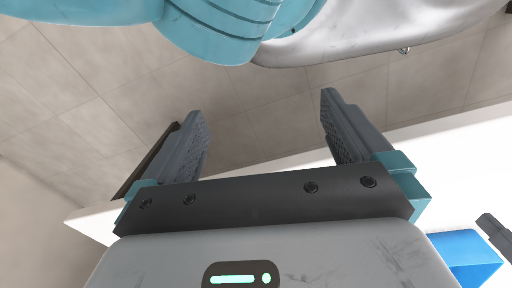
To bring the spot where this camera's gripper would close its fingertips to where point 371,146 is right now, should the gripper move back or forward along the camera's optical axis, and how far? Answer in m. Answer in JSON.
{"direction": "back", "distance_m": 0.070}

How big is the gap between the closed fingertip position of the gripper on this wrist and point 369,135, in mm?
84

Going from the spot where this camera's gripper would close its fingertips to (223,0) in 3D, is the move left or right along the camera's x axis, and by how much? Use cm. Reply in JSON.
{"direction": "left", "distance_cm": 2.6}

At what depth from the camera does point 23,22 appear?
0.894m

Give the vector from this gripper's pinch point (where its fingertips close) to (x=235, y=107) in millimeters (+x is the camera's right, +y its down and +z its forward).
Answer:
(-130, -200, 972)

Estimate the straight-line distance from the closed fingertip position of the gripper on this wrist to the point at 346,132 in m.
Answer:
0.074

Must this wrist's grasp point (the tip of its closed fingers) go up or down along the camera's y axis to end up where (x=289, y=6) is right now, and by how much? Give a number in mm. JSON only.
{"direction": "up", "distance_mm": 133}

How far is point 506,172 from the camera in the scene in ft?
1.307

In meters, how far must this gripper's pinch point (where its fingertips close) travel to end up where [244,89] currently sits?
0.948

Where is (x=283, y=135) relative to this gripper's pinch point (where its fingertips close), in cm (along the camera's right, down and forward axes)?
(18.2, -3.3, 108.3)

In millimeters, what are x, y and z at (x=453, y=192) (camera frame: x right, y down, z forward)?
(481, 118, 445)

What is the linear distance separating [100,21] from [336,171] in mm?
150

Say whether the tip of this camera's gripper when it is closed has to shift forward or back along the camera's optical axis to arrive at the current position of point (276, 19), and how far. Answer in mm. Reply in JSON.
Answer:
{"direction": "forward", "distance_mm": 65}

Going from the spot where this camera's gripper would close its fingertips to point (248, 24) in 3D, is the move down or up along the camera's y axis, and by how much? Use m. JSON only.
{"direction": "up", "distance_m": 0.069}

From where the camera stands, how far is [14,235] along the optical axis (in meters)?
1.421

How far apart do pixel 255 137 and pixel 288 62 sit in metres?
0.912

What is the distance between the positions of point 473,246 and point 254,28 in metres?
0.790

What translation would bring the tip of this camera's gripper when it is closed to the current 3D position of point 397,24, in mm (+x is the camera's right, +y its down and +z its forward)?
(230, -174, 151)

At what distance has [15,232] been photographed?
4.691ft

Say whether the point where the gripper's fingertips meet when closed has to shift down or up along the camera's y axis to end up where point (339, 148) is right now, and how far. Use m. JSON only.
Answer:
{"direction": "down", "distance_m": 0.027}
